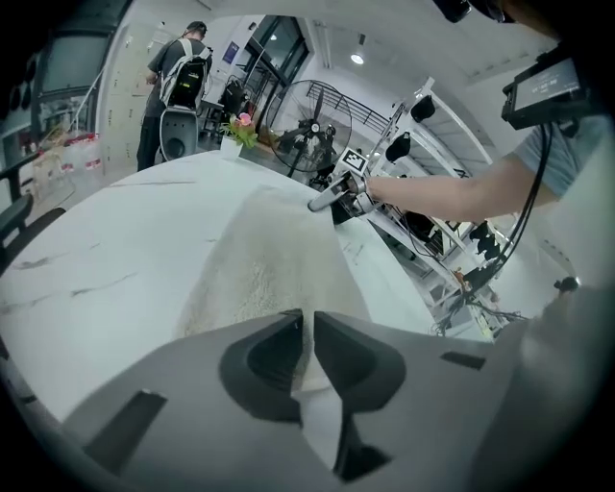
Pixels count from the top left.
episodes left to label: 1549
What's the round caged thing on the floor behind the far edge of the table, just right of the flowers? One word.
Fan
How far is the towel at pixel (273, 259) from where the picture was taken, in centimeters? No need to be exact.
Roughly 16cm from the viewpoint.
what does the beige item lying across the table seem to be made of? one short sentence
It seems to be made of soft, fluffy fabric.
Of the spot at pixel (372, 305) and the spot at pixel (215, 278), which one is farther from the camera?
Probably the spot at pixel (372, 305).
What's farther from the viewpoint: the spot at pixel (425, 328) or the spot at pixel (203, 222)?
I think the spot at pixel (425, 328).
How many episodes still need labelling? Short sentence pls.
There are 1549 episodes left to label.
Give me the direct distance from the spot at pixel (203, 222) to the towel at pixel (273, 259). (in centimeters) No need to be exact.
roughly 12cm
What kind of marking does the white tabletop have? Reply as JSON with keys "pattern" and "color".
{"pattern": "marble-like veins", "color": "grey"}
